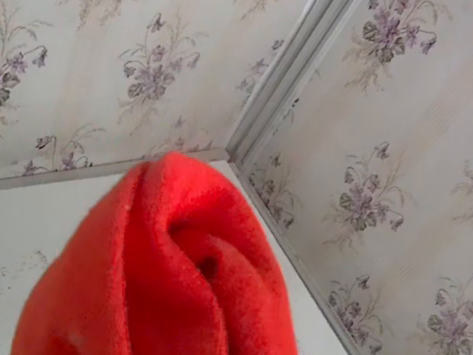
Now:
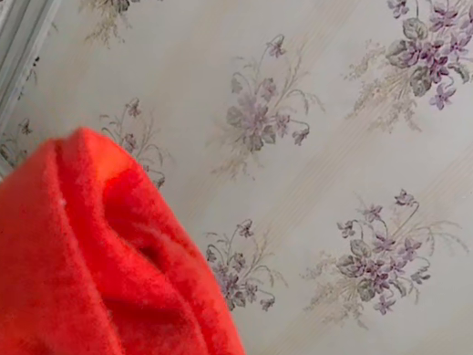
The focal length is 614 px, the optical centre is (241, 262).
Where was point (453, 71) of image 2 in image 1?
out of view
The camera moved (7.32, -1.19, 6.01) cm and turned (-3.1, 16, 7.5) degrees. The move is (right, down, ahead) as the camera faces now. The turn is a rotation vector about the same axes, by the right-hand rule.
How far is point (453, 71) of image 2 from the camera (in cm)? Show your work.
Match in image 1: out of view, so can't triangulate
Depth by eye: about 62.4 cm
